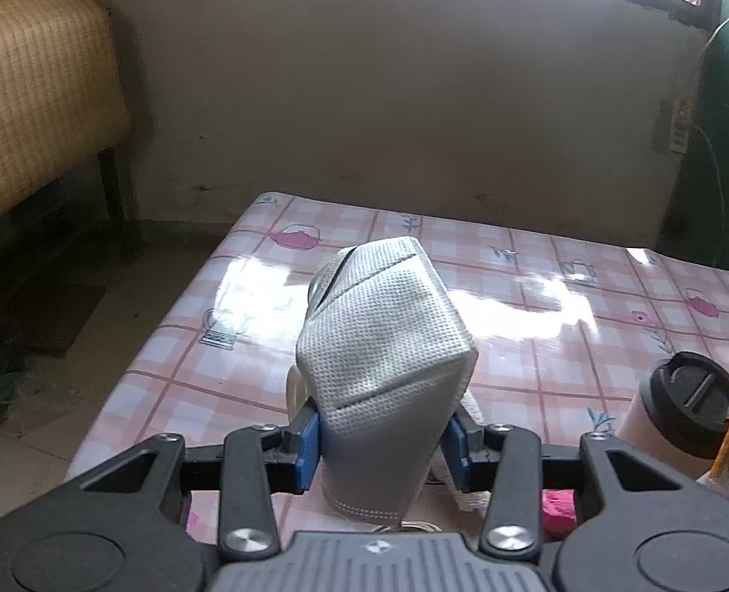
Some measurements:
Input: What distance is the point at (x=178, y=154) from the camera at?
(a) 116.9 centimetres
(b) 215.8 centimetres
Output: (a) 116.9 centimetres
Input: Give the depth of the point at (x=502, y=58) relative to the camera.
(a) 97.1 centimetres
(b) 45.5 centimetres
Output: (a) 97.1 centimetres
Input: is the camera less than 60 centimetres away from the point at (x=408, y=81)
(a) No
(b) Yes
Output: (a) No
Input: Find the real distance, not the image one, between the point at (x=502, y=58) and the point at (x=178, y=154).
(a) 163.3 centimetres
(b) 30.1 centimetres
(c) 52.9 centimetres
(d) 92.9 centimetres
Output: (d) 92.9 centimetres
Input: Please compute the straight-line distance between the point at (x=422, y=149) and the point at (x=222, y=35).
(a) 62.4 centimetres
(b) 105.8 centimetres
Output: (a) 62.4 centimetres
Input: Quick one: depth of the point at (x=462, y=451)?
(a) 10.6 centimetres
(b) 2.9 centimetres
(c) 5.6 centimetres
Output: (a) 10.6 centimetres
